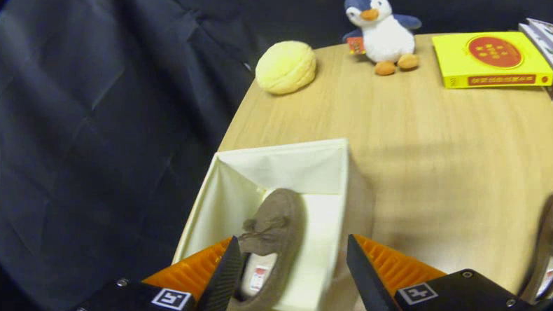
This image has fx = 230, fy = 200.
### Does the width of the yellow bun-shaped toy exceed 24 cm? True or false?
False

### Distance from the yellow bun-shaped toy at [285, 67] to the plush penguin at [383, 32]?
25.4 cm

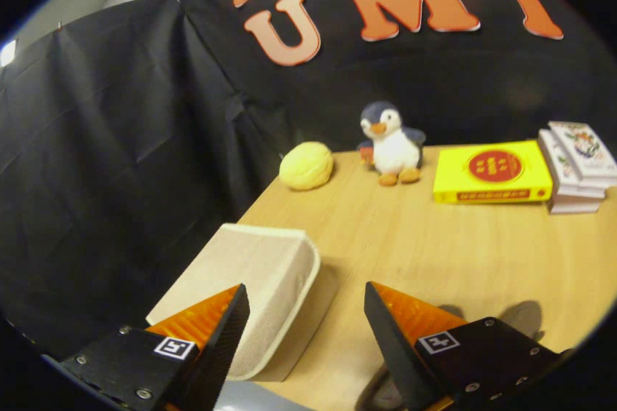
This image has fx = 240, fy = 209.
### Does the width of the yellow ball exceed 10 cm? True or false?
True

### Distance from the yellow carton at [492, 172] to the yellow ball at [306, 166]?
50.6 cm

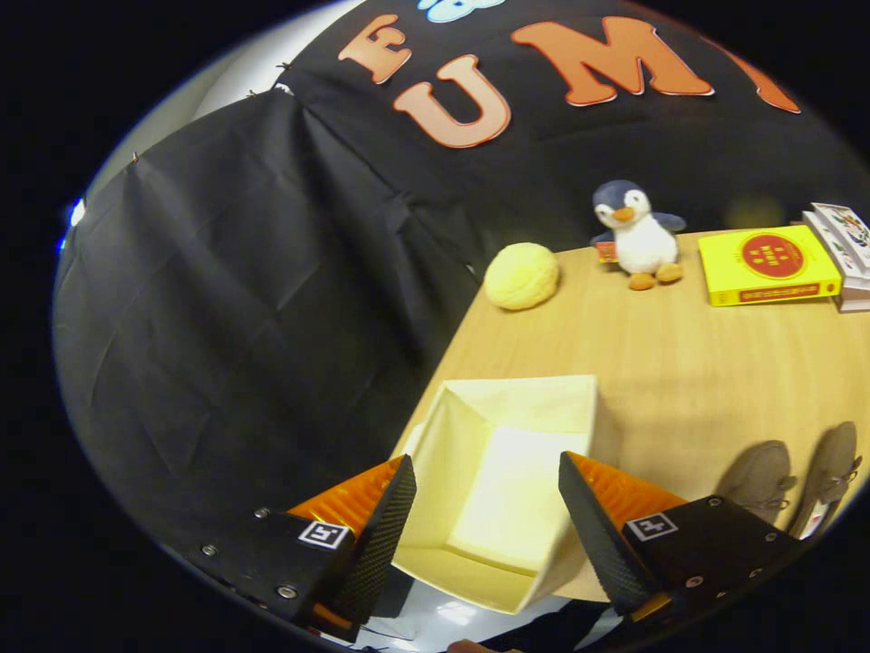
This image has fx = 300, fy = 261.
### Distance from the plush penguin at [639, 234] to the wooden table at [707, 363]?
29.6 cm

